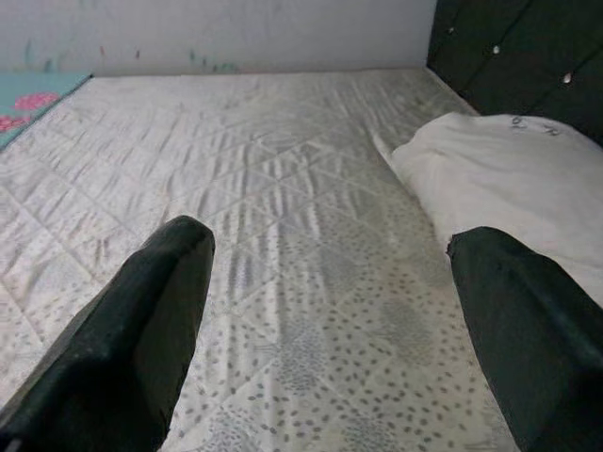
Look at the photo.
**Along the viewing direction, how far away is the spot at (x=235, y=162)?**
Close to 0.836 m.

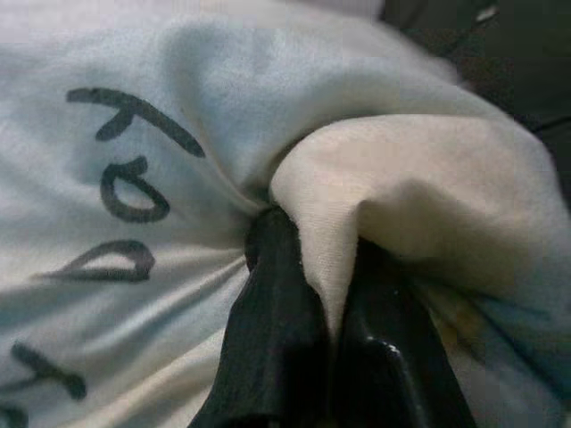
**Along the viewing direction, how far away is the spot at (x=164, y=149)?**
Close to 0.081 m.

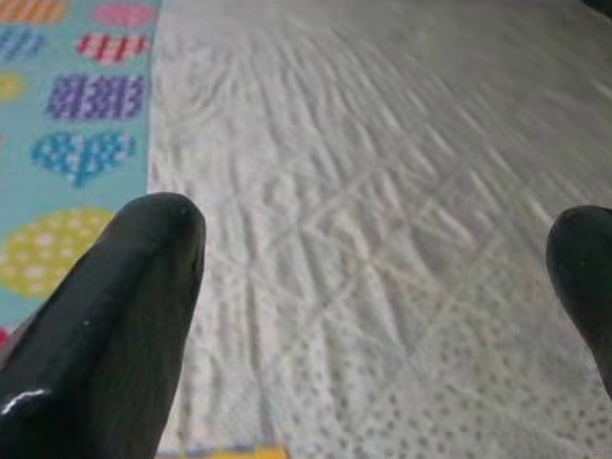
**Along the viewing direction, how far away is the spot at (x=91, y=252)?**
Close to 0.081 m.

